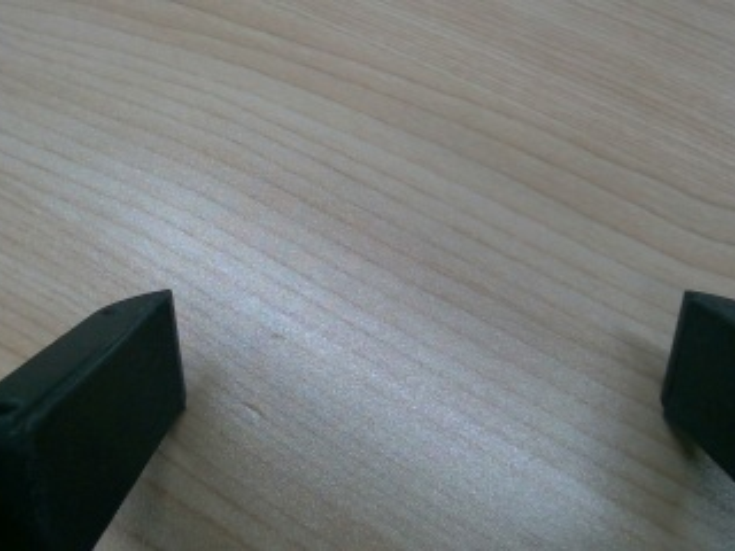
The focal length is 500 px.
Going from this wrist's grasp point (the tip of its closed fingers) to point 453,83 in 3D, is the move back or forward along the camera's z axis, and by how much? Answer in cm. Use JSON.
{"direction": "forward", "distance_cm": 2.1}

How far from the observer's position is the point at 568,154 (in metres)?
0.121

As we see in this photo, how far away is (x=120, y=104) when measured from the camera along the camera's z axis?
0.433 ft

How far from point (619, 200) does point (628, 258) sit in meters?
0.015

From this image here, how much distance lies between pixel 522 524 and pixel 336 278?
0.058 meters

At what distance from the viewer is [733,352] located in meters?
0.070

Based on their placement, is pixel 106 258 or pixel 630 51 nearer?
pixel 106 258

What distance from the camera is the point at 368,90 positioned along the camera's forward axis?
13.2 cm

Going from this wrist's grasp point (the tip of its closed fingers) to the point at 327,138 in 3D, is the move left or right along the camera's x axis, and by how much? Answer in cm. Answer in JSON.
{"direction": "left", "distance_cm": 2.1}

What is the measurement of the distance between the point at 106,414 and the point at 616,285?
9.7cm

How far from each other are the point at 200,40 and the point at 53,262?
7.5 cm

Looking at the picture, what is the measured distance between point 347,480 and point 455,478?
1.9 cm

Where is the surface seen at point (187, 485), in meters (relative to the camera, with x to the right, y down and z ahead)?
(-0.032, 0.038, 0.090)

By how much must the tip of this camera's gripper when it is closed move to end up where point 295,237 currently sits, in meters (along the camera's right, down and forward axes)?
(-0.027, -0.015, 0.000)

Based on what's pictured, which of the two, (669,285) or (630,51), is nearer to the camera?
(669,285)

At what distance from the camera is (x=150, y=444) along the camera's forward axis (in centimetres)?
7.4

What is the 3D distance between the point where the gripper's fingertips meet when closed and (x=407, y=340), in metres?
0.013

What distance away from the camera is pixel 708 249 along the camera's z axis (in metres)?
0.109

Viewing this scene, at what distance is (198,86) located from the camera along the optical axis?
0.134 metres

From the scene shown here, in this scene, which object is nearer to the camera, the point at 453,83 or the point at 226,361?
the point at 226,361

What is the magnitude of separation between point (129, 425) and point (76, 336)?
0.014 metres

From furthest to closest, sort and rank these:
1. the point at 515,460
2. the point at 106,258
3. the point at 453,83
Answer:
the point at 453,83, the point at 106,258, the point at 515,460

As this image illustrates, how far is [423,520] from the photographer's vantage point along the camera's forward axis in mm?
87

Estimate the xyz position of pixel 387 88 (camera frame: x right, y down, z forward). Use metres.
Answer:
(0.005, -0.050, 0.133)

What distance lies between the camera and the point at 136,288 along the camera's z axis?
10.8 centimetres

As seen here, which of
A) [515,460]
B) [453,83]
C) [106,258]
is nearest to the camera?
[515,460]

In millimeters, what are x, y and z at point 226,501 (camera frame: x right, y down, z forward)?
(-25, 40, 89)
